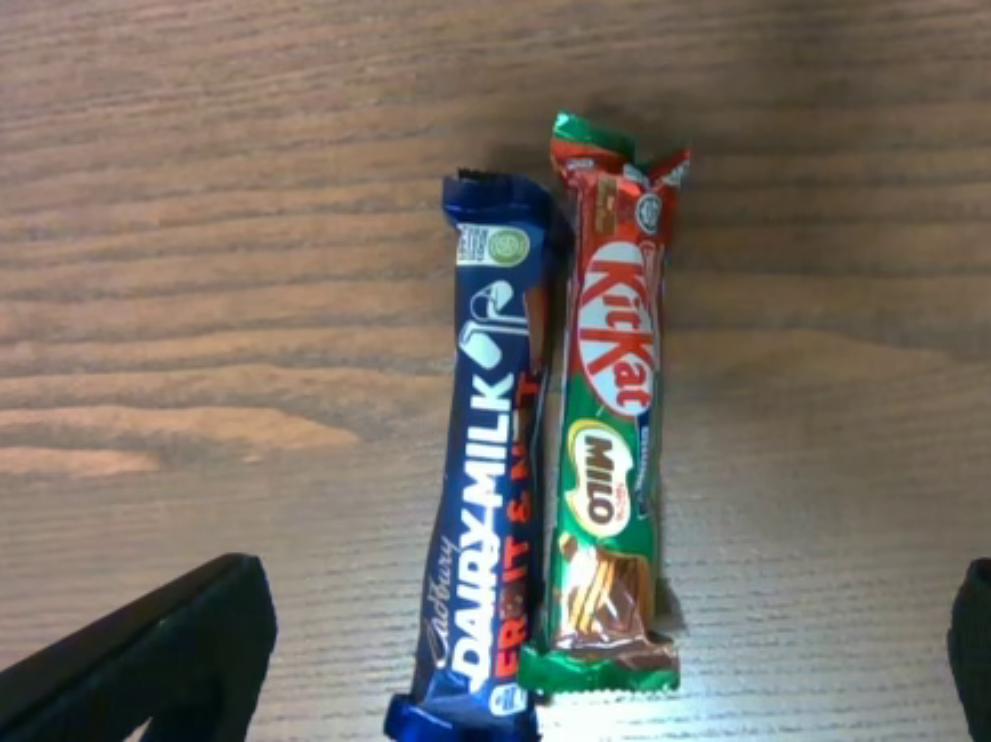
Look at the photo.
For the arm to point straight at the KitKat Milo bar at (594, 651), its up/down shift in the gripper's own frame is 7.0 cm down.
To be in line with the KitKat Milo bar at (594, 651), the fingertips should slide 0.1 cm to the left.
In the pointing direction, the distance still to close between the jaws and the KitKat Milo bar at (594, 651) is 5.2 cm.
